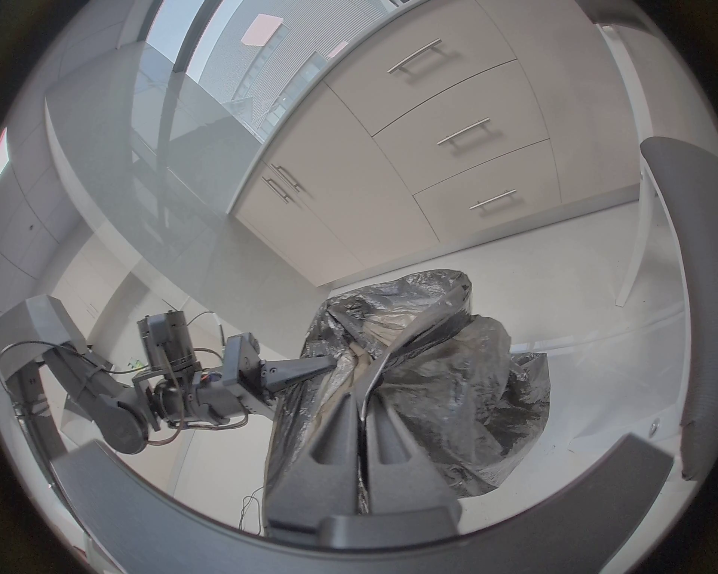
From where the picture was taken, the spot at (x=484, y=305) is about 0.553 metres away.
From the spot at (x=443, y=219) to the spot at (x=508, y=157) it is 0.289 metres.
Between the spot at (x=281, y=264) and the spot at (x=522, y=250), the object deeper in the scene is the spot at (x=281, y=264).
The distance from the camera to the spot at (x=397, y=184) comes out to 0.572 metres.
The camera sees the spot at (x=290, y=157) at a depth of 0.579 metres.
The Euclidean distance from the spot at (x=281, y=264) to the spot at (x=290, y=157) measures 0.613 metres.
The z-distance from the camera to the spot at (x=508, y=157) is 0.386 metres.
